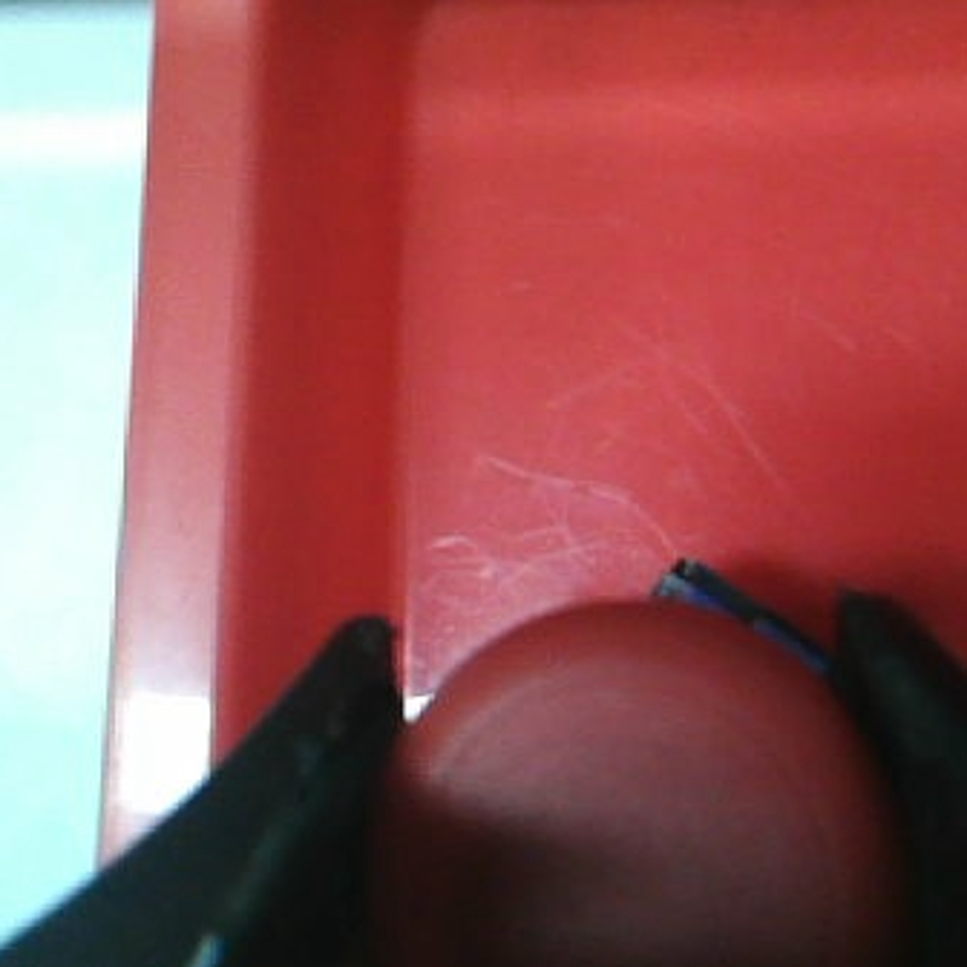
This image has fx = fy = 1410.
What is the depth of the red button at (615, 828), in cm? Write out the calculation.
Real size ≈ 3.3 cm
Edges: (384, 828), (890, 828)
Size in the image = 890 - 384 = 506 px
Depth = focal length * real size / size in the image = 1410 * 3.3 / 506 = 9.2 cm
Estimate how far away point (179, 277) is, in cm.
16.2
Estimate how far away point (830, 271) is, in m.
0.186
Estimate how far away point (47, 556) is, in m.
0.188
